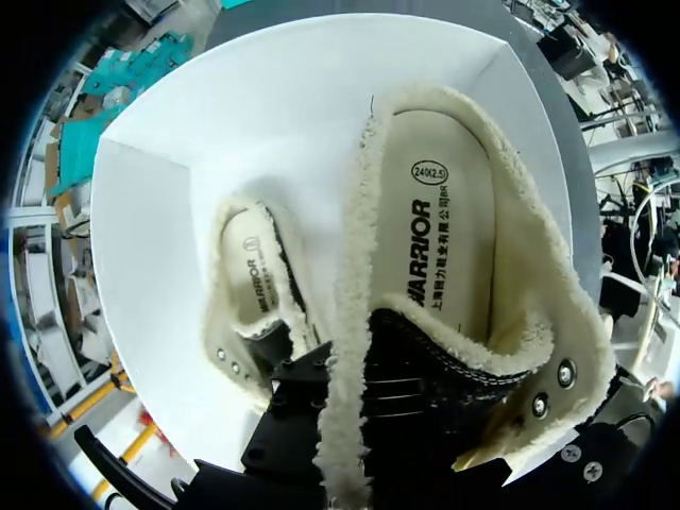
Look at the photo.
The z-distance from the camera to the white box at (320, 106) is 7 in.
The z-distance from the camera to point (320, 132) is 8 in.
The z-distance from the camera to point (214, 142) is 7 in.
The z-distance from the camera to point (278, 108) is 6 in.
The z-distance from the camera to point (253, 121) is 6 in.
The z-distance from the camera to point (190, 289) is 8 in.
